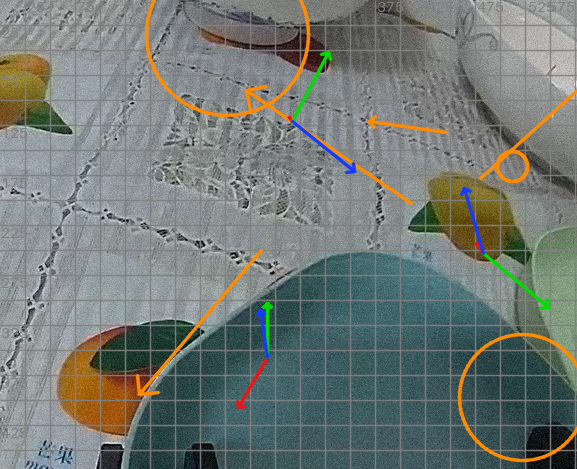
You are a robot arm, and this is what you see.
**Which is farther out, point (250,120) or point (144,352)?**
Point (250,120)

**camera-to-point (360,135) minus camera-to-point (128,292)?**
Approx. 9.9 cm

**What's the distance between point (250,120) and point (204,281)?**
Approx. 10.3 cm

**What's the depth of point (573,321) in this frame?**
Approx. 24.9 cm

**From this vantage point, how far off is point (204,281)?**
Approx. 19.2 cm

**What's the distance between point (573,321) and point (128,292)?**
Approx. 22.5 cm

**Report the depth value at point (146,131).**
Approx. 23.3 cm

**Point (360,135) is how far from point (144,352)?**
Approx. 17.0 cm

